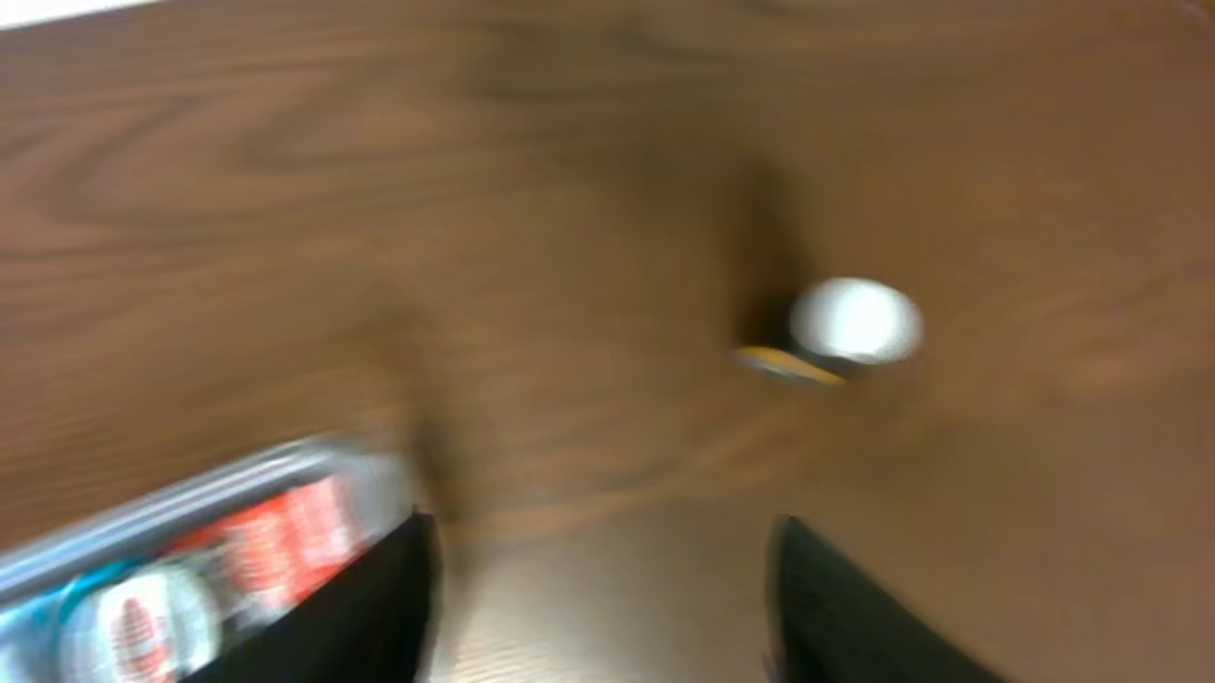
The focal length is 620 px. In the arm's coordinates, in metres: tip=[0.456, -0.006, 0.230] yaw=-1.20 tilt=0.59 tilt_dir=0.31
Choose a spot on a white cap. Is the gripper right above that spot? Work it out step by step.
White cap: at (855, 321)
Going straight down, the gripper lands at: (584, 475)
Gap right in the picture ≈ 0.103 m
Gap up in the picture ≈ 0.065 m
Picture right, in the arm's axes = (cos(yaw), sin(yaw)) = (cos(-1.20), sin(-1.20)) = (0.362, -0.932)
Picture up, in the arm's axes = (-sin(yaw), cos(yaw)) = (0.932, 0.362)
Move = gap right × picture right + gap up × picture up = 0.103 × (0.362, -0.932) + 0.065 × (0.932, 0.362) = (0.098, -0.072) m
Target = tip + move = (0.456, -0.006) + (0.098, -0.072) = (0.554, -0.078) m
Length of the move = √(0.098² + (-0.072)²) = 0.122 m
Lined up (within 0.02 m)? 0.122 ≥ 0.02, so no
